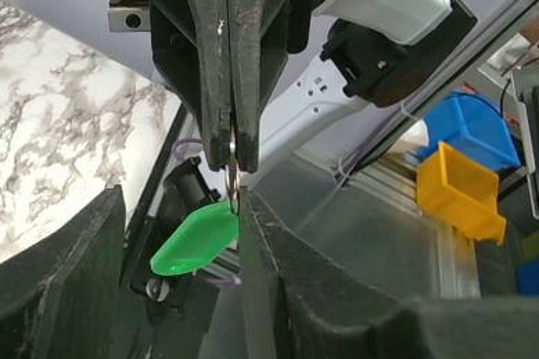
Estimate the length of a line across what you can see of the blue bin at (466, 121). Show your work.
Actual size: about 16.5 cm
Edges: (427, 124), (510, 137)
Size in pixels = sqrt((510 - 427)^2 + (137 - 124)^2) = 84 px
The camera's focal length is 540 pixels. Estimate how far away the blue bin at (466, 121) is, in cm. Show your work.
Depth = focal length * actual size / size in pixels = 540 * 16.5 / 84 = 106.1 cm
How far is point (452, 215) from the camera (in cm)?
100.2
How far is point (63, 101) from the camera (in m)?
0.802
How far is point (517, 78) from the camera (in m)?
0.615
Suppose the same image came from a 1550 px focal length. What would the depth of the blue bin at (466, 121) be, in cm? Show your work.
Depth = focal length * actual size / size in pixels = 1550 * 16.5 / 84 = 304.5 cm
